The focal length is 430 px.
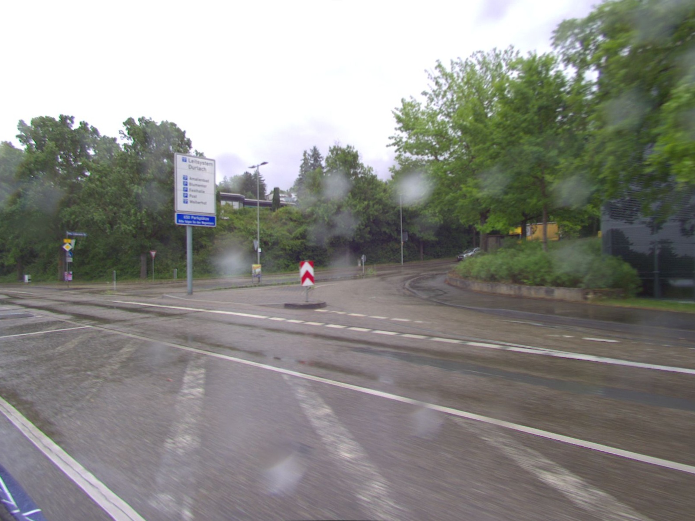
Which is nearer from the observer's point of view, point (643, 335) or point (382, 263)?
point (643, 335)

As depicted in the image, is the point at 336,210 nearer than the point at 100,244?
Yes

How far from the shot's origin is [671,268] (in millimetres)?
18027

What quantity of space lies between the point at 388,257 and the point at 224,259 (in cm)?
1962

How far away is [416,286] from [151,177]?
28282 mm

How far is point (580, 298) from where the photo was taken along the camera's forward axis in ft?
45.3

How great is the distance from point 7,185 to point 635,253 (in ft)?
184

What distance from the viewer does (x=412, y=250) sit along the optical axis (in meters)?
55.1

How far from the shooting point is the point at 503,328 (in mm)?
9430

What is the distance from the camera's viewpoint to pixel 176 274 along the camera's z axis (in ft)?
145

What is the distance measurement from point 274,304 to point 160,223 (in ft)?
102

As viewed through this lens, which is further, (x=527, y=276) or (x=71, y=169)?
(x=71, y=169)

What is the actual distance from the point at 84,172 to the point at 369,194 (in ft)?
103

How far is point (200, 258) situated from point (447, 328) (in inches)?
1545

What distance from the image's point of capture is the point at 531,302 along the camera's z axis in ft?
51.2

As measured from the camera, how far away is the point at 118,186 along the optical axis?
4039cm

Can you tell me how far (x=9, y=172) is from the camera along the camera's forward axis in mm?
41038

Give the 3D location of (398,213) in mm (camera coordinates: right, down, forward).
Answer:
(6145, -5467, 52414)

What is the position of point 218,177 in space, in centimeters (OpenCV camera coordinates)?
(-592, -372, 1982)

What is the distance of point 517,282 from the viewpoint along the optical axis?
56.4 ft

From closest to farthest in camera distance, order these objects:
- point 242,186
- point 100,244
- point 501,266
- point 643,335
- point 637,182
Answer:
point 643,335, point 637,182, point 501,266, point 242,186, point 100,244

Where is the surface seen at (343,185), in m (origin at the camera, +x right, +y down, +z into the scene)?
(-0.41, -8.04, 47.78)

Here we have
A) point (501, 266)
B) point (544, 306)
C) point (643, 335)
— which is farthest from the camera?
point (501, 266)
